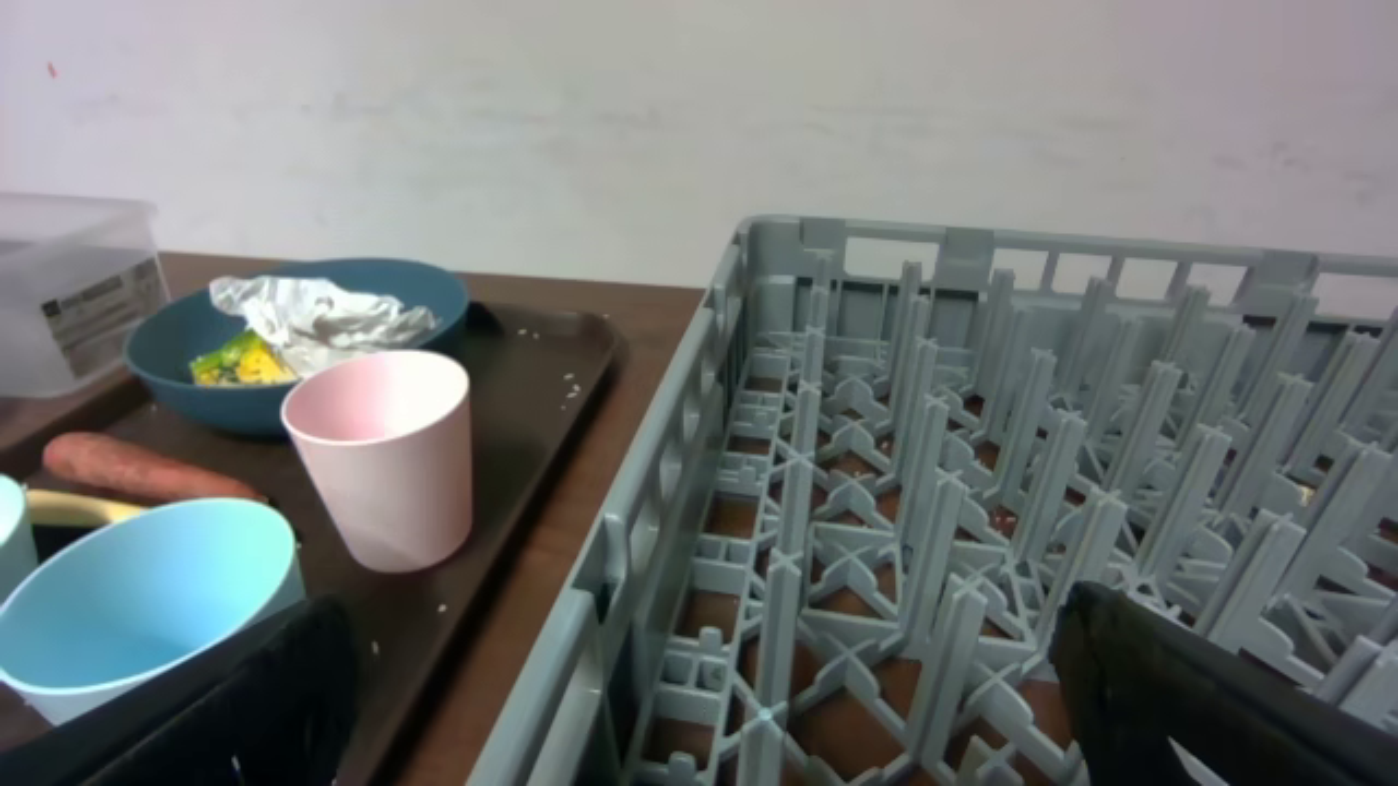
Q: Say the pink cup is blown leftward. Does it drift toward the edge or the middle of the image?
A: the edge
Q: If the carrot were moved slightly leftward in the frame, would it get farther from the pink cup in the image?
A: yes
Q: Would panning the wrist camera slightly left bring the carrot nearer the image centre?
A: yes
